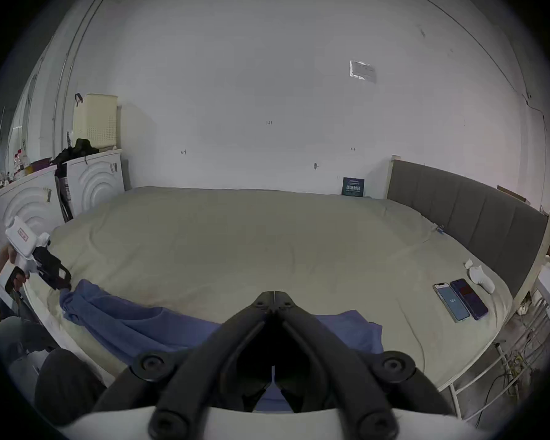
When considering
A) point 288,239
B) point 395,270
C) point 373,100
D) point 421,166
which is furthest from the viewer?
point 373,100

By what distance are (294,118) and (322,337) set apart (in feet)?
4.055

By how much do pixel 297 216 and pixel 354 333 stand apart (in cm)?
56.7

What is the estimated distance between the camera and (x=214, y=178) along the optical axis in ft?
3.995

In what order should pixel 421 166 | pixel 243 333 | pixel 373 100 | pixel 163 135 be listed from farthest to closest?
pixel 163 135, pixel 373 100, pixel 421 166, pixel 243 333

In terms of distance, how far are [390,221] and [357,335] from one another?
0.644 metres

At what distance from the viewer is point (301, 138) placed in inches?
43.41

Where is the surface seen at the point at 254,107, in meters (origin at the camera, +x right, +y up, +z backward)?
(-0.137, 0.759, -1.023)

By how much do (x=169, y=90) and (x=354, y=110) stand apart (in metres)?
1.399

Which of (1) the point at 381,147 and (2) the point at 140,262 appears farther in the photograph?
(1) the point at 381,147

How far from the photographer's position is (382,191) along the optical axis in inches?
48.23

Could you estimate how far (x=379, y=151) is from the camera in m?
1.109

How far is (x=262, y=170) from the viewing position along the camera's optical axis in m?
1.194

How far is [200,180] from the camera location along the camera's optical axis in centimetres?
122.4

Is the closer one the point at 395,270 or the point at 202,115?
the point at 395,270

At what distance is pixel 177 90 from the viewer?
94.4 centimetres

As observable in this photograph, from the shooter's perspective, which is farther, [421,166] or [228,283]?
[421,166]

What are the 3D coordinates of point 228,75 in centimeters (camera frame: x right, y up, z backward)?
(-33.1, 100.6, -92.0)

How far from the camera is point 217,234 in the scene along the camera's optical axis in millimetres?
571

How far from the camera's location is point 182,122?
105.1cm

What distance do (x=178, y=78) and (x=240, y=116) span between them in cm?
62.2

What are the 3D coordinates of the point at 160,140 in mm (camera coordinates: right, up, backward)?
(-902, 621, -1095)

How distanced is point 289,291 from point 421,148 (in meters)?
1.589
